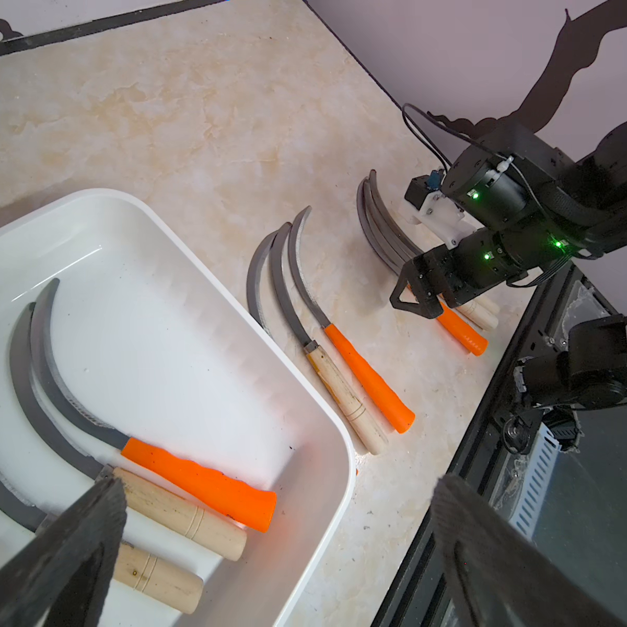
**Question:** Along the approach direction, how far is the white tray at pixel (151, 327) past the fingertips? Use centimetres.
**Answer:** Roughly 24.6 cm.

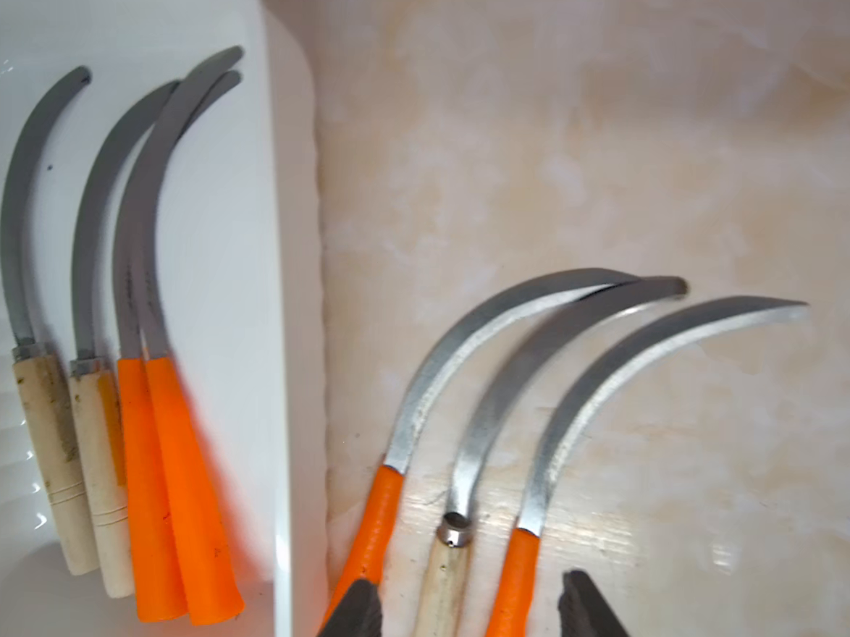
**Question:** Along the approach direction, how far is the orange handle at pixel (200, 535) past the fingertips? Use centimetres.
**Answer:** Roughly 14.0 cm.

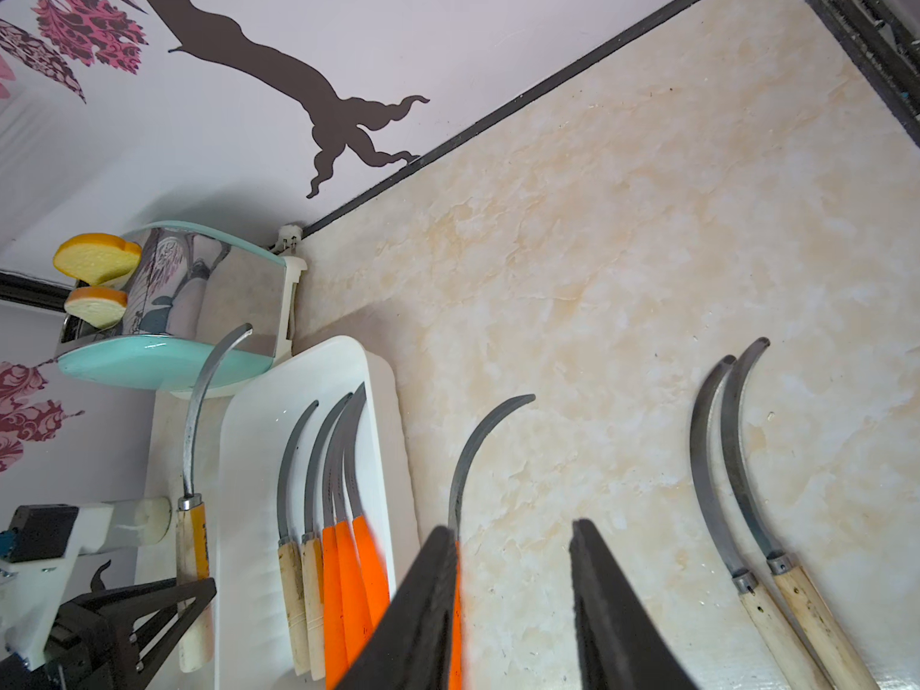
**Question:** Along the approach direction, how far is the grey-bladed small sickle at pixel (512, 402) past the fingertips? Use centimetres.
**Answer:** Roughly 29.9 cm.

